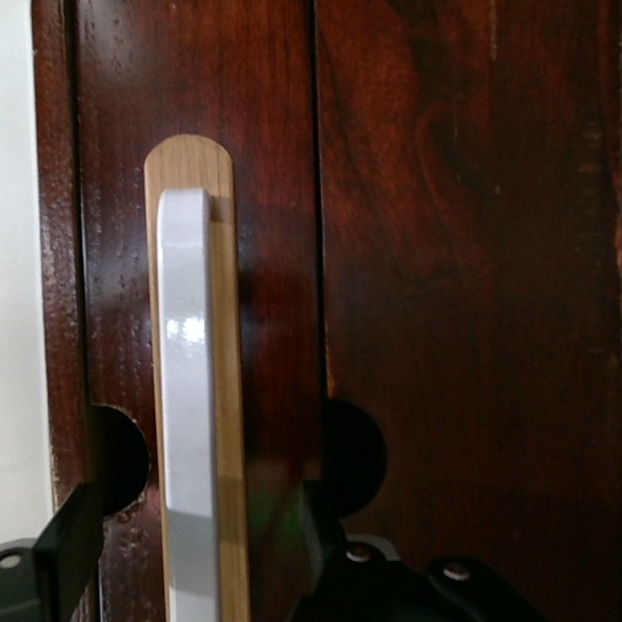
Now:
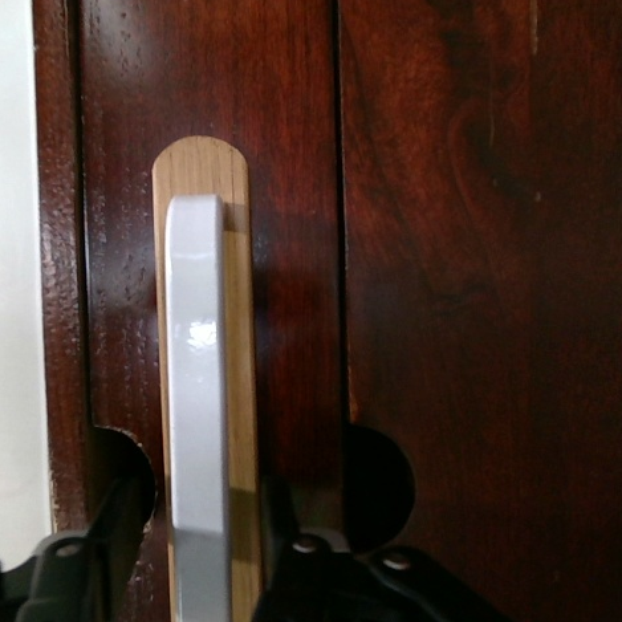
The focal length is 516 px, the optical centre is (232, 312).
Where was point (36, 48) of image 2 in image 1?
[35, 52]
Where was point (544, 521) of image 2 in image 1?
[504, 486]
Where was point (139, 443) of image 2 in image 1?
[134, 419]
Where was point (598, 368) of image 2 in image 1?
[552, 345]
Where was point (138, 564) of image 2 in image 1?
[133, 532]
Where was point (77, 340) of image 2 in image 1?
[75, 324]
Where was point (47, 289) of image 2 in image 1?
[46, 277]
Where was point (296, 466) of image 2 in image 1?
[278, 438]
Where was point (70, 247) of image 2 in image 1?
[68, 237]
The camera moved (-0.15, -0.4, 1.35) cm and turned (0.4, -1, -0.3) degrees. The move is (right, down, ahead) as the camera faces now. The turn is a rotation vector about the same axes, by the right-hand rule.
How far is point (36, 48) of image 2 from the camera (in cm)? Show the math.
Same point in image 1: (35, 52)
Lens distortion: small
Corrected for the turn = (35, 52) rotated by (-0.4, 1, 0.3) degrees = (47, 57)
Parallax in x = 47 - 36 = 11 px
Pixels from centre = 47 - 232 = -185 px
Depth = (focal length * move right - pixels from centre * move ahead) / parallax = (516 * (-0.15) - (-185) * 1.35) / 11 = (-77.4 - (-249.75)) / 11 = 172.35 / 11 = 15.7 cm
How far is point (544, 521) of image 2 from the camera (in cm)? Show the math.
Same point in image 1: (504, 486)
Lens distortion: small
Corrected for the turn = (504, 486) rotated by (-0.4, 1, 0.3) degrees = (515, 493)
Parallax in x = 515 - 544 = -29 px
Pixels from centre = 515 - 232 = 283 px
Depth = (focal length * move right - pixels from centre * move ahead) / parallax = (516 * (-0.15) - 283 * 1.35) / (-29) = (-77.4 - 382.05) / (-29) = -459.45 / (-29) = 15.8 cm
